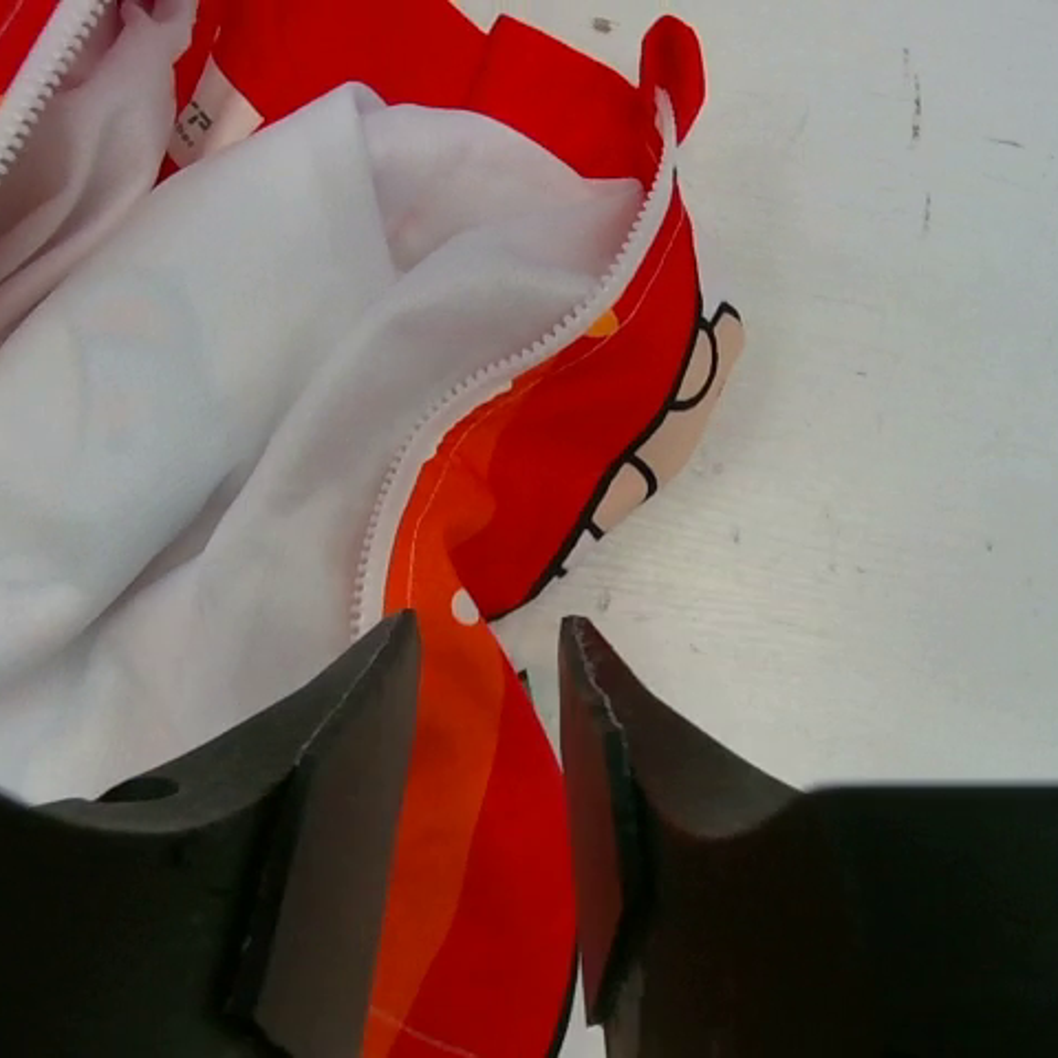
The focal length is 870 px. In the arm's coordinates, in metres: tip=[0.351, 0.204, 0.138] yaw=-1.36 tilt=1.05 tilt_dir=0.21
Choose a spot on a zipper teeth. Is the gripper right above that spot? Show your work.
Zipper teeth: pixel (563, 331)
Going straight down, the gripper lands at: (497, 650)
Offset right in the picture ≈ 0.016 m
Offset up in the picture ≈ 0.077 m
Picture right, in the arm's axes = (cos(yaw), sin(yaw)) = (cos(-1.36), sin(-1.36)) = (0.209, -0.978)
Picture up, in the arm's axes = (-sin(yaw), cos(yaw)) = (0.978, 0.209)
Move = offset right × picture right + offset up × picture up = 0.016 × (0.209, -0.978) + 0.077 × (0.978, 0.209) = (0.079, 0.000) m
Goal = tip + move = (0.351, 0.204) + (0.079, 0.000) = (0.430, 0.204) m
Distance to move = √(0.079² + 0.000²) = 0.079 m
Lined up (within 0.02 m)? 0.079 ≥ 0.02, so no
